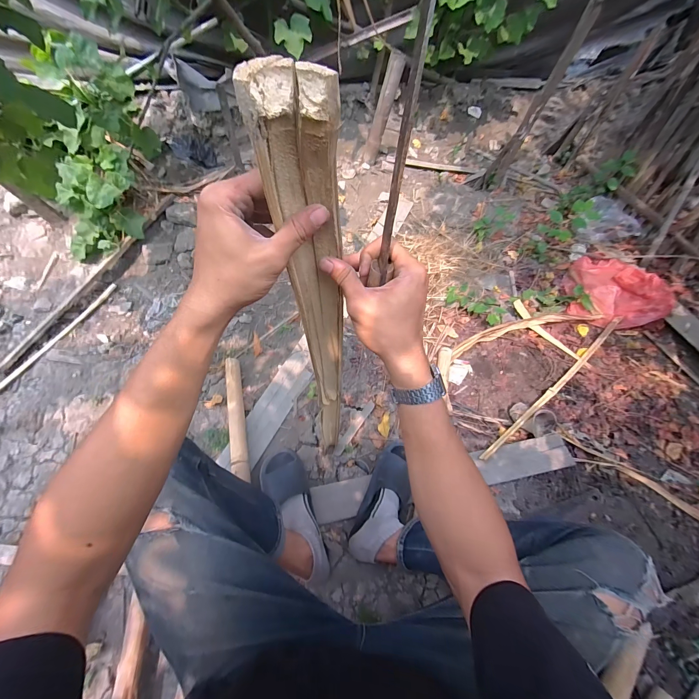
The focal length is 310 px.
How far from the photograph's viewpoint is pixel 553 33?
1.461m

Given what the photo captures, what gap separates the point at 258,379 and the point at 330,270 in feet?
2.685

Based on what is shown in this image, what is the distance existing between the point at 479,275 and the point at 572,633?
3.747 ft

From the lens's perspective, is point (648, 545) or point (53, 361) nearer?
point (648, 545)

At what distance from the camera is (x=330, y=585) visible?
28.89 inches

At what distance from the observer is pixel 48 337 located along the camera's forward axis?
1.049 meters

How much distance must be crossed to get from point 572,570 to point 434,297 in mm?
958

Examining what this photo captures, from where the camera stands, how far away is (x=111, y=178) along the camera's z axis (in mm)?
1052

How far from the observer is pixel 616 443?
36.64 inches

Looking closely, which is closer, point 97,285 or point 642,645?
point 642,645

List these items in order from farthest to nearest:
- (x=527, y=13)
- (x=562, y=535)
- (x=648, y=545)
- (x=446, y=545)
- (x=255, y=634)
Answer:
(x=527, y=13)
(x=648, y=545)
(x=562, y=535)
(x=255, y=634)
(x=446, y=545)

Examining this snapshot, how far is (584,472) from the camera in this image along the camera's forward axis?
3.014 feet

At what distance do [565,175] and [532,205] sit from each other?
294 millimetres

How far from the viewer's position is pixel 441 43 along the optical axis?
1.383 m

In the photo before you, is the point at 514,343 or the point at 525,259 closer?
the point at 514,343

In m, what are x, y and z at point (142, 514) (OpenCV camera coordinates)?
(-0.182, 0.145, 0.268)

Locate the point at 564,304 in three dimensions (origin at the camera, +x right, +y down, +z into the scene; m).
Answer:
(0.851, -0.176, 1.207)

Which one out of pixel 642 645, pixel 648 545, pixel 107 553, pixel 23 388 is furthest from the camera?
pixel 23 388

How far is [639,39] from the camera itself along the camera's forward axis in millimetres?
1497

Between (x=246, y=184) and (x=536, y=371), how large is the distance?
1162mm

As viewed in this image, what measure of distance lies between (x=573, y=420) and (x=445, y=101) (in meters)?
1.713

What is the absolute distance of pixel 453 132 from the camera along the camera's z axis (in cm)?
168.1

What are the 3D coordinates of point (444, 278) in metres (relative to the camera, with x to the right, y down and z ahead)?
(0.388, -0.291, 1.247)
